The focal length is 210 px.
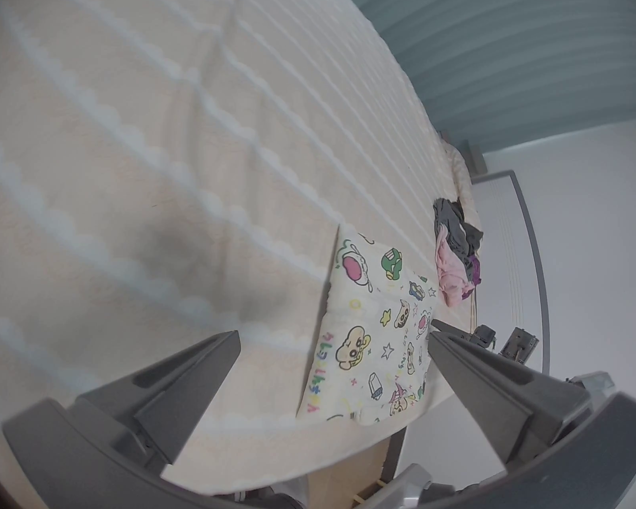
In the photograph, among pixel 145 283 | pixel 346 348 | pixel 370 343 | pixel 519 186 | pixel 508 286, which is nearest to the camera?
pixel 145 283

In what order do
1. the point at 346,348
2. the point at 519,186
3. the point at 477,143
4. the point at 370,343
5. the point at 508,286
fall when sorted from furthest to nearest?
1. the point at 477,143
2. the point at 519,186
3. the point at 508,286
4. the point at 370,343
5. the point at 346,348

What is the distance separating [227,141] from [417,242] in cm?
43.3

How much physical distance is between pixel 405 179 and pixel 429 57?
1195 millimetres

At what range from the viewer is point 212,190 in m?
0.150

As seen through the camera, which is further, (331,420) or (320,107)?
(320,107)

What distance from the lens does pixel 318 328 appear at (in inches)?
8.39

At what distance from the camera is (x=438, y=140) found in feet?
3.167

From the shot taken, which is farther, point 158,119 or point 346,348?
point 346,348

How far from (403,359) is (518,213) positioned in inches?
57.83

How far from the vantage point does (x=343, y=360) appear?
0.185 meters

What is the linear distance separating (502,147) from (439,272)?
169.0cm

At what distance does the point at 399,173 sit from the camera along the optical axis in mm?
428

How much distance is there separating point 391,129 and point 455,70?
1163 mm

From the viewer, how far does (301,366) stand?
19.0 centimetres

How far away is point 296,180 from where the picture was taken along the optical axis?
0.213 m

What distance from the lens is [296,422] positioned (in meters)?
0.173

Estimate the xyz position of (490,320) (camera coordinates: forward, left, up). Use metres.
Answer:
(0.927, -0.976, -0.401)

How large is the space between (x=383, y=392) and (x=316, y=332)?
0.116 metres

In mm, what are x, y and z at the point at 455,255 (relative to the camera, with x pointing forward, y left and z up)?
(565, -429, -9)

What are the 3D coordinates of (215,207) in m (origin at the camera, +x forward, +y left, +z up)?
(0.151, 0.081, 0.036)

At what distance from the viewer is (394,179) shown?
40.4cm

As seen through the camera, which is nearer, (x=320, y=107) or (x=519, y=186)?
(x=320, y=107)
